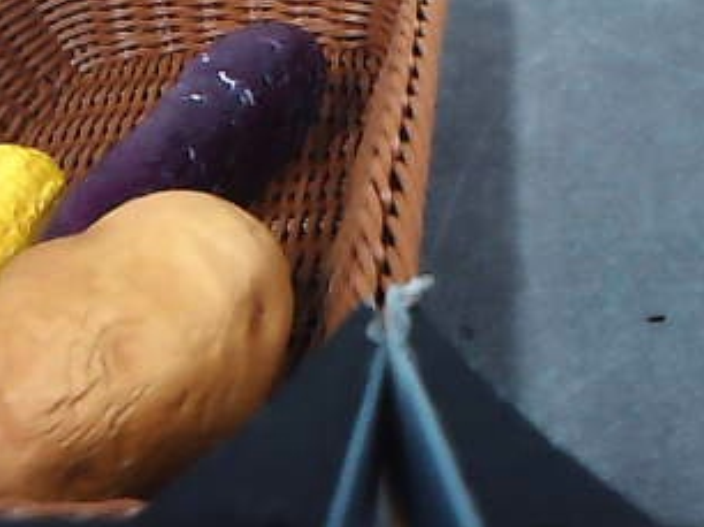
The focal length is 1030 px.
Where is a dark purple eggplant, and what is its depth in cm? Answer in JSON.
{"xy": [231, 125], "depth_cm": 30.8}
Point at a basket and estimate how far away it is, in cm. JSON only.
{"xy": [56, 21], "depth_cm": 41.6}
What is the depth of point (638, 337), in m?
0.283
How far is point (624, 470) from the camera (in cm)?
24.9
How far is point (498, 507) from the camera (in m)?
0.082
